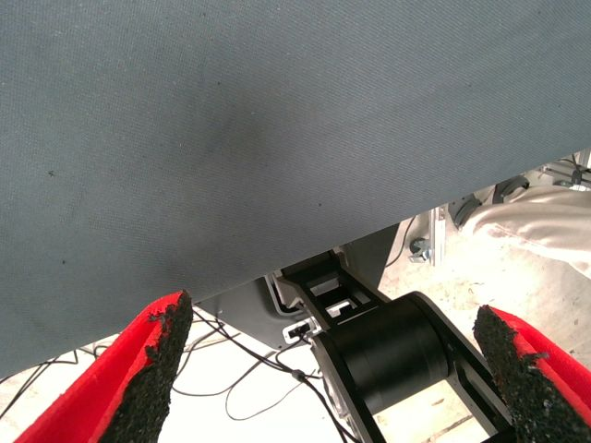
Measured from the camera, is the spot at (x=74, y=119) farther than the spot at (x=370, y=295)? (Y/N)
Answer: N.
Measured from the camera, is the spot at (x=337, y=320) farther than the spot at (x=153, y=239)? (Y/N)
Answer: Y.
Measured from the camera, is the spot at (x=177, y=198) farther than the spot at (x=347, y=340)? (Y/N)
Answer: N.
